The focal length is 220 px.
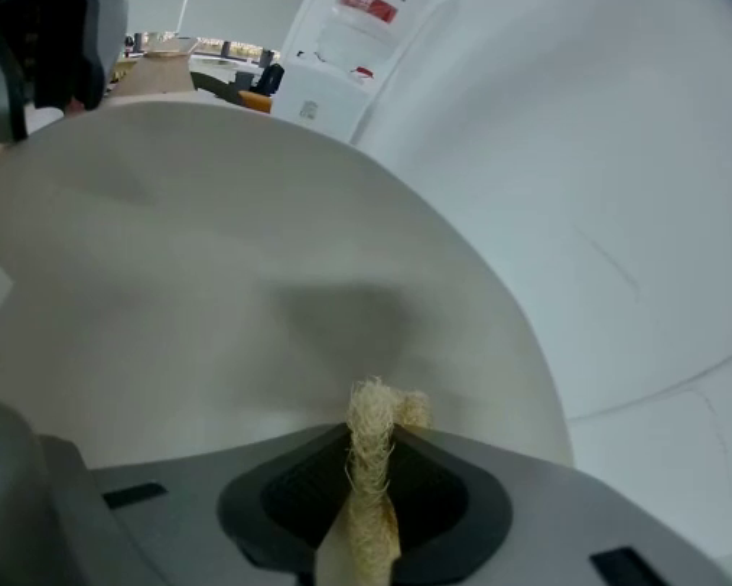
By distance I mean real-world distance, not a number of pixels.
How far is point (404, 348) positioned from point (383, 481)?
73 millimetres

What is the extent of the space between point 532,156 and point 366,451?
0.764 feet

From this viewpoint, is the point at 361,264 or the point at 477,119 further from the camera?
the point at 477,119

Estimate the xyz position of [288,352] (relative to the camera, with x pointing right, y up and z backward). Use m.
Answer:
(-0.046, -0.035, -0.122)

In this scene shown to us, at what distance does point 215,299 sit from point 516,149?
25.6 cm

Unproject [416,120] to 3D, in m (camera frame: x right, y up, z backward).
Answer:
(0.088, 0.315, -0.340)

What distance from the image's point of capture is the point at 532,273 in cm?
12.6

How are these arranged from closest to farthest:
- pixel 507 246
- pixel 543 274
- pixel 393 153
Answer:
pixel 543 274
pixel 507 246
pixel 393 153

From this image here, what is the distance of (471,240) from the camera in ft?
0.60

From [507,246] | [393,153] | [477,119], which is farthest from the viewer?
[393,153]

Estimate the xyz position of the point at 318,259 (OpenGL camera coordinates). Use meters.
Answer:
(-0.028, 0.020, -0.128)

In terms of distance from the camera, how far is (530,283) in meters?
0.12

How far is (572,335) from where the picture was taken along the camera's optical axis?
93 millimetres

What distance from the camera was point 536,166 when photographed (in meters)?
0.13

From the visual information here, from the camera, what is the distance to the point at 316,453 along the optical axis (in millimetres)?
69

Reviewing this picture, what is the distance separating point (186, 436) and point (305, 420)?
0.07m

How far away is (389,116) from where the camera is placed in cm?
48.2

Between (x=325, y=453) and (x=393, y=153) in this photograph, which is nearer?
(x=325, y=453)

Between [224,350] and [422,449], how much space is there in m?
0.11

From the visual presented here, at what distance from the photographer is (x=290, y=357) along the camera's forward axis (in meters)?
0.12

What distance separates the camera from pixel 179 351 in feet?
0.32

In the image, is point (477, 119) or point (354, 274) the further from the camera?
point (477, 119)

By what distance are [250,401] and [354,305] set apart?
3.18 inches
